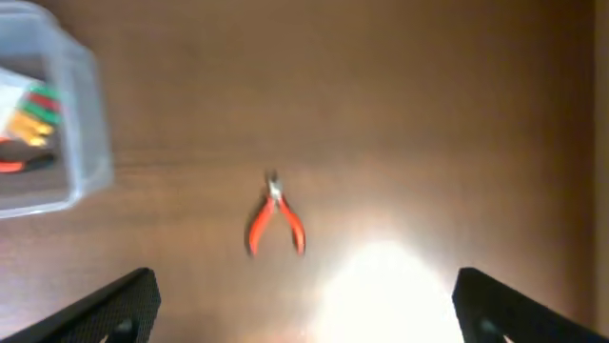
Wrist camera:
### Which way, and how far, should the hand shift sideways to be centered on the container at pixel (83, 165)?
0.215 m left.

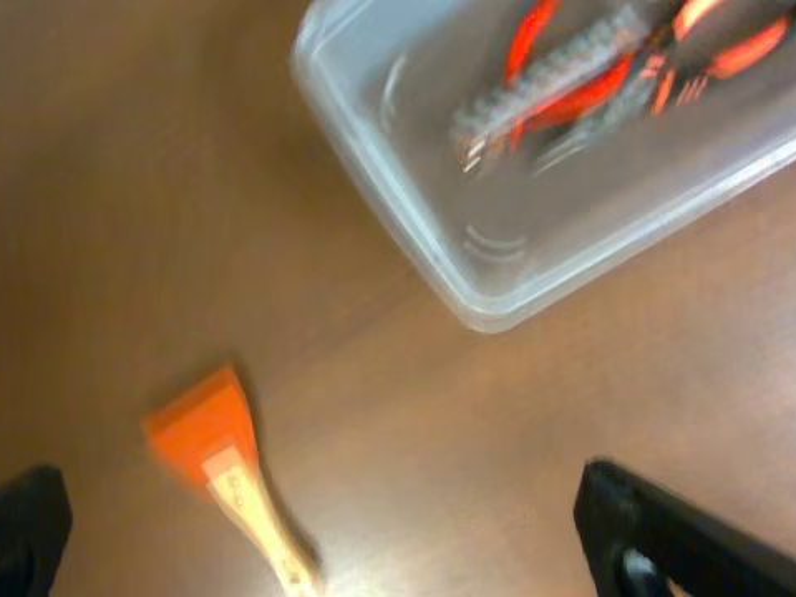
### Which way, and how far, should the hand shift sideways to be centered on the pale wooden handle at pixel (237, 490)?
0.069 m left.

